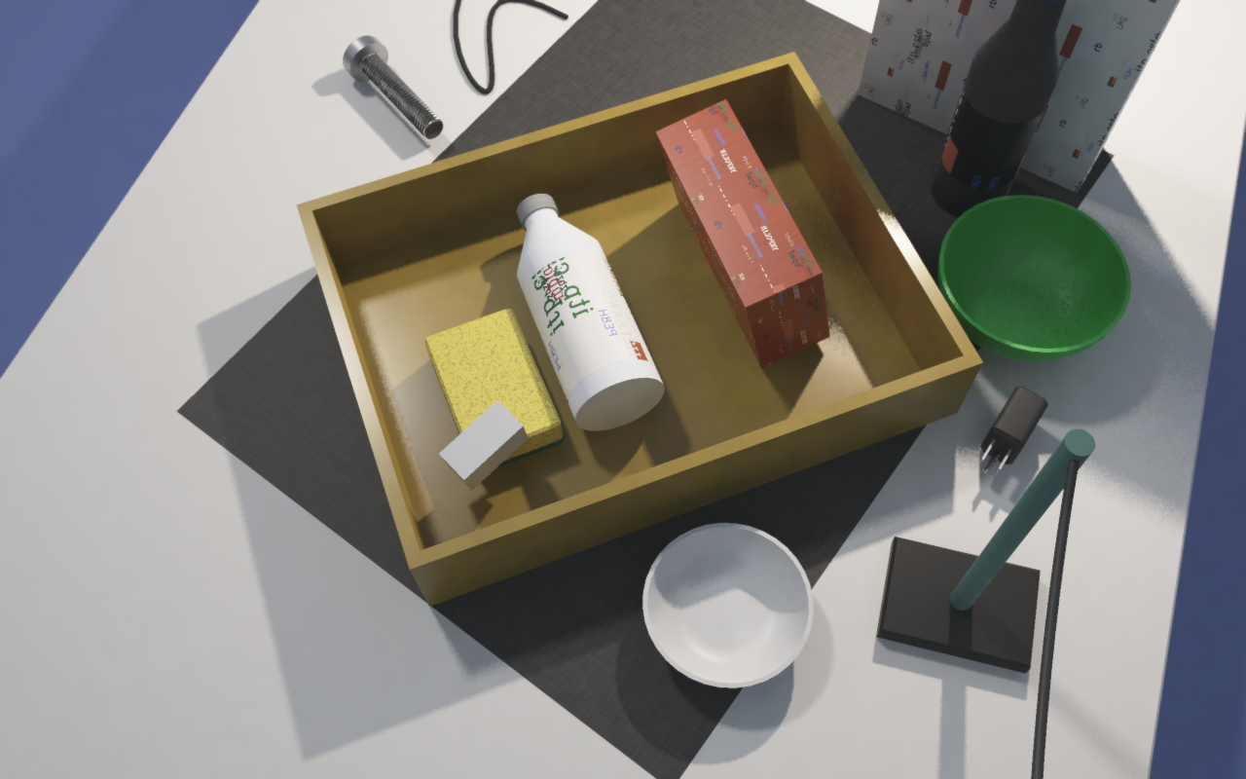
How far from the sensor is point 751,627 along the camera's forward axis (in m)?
0.780

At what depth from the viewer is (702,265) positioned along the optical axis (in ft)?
3.009

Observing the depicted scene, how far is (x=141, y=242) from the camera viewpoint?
0.941 m

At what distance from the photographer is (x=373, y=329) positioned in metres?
0.895

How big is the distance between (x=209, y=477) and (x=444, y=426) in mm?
170

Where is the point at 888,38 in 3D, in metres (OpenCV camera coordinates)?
(0.209, -0.277, 0.930)

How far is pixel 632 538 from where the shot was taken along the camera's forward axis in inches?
32.11

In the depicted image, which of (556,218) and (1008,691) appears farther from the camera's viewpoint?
(556,218)

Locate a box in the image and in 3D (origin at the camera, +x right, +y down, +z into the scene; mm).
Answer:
(746, 234), at (84, -106, 807)

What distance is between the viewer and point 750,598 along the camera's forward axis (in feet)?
2.591

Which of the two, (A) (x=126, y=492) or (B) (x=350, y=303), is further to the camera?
(B) (x=350, y=303)

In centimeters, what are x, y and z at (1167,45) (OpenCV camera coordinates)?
(47.1, -29.8, 101.9)

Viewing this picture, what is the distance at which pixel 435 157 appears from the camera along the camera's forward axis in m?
0.976

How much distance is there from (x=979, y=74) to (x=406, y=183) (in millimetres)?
418

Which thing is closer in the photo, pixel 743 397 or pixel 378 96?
pixel 743 397

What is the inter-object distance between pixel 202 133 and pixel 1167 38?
0.832 meters

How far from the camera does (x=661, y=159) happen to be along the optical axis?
961 mm

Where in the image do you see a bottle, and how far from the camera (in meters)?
[584, 321], 0.818 meters

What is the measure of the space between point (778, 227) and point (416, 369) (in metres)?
0.287
